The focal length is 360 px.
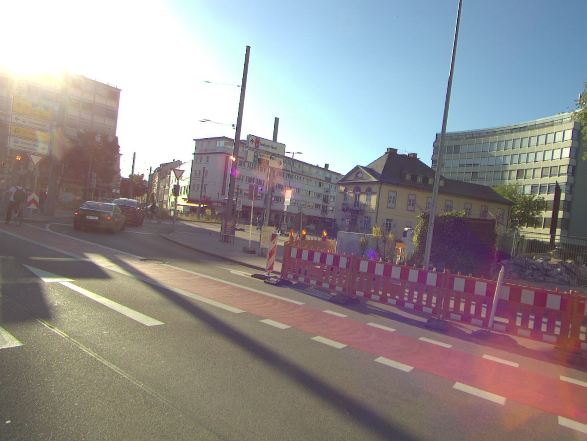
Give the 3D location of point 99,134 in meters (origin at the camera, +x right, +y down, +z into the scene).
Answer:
(-32.34, -13.81, 62.82)

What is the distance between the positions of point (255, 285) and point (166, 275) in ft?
7.16

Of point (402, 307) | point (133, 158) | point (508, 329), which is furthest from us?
point (133, 158)

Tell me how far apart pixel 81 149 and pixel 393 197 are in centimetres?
4714

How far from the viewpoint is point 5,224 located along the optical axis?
51.0 feet

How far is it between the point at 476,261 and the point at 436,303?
4.00 meters

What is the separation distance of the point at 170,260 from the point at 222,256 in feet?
8.57

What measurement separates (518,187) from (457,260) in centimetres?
6371

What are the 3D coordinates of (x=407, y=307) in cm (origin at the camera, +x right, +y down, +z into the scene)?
(248, 182, 770)

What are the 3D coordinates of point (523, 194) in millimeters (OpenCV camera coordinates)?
(47733, -5127, 72658)

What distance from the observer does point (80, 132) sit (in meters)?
60.8

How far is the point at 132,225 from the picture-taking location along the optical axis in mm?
26917

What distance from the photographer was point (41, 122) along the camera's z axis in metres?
21.5

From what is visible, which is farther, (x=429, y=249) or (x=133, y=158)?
(x=133, y=158)

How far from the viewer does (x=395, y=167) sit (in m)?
59.2

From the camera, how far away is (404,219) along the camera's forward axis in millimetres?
56343

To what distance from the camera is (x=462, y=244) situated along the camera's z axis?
1247cm

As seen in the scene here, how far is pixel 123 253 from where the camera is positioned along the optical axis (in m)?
11.9

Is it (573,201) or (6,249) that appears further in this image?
(573,201)

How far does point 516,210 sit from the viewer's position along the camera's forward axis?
68.4 meters

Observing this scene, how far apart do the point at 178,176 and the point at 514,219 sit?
214 feet

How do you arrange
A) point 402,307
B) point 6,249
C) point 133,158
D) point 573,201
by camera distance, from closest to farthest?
point 402,307, point 6,249, point 133,158, point 573,201

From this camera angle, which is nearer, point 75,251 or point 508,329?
point 508,329
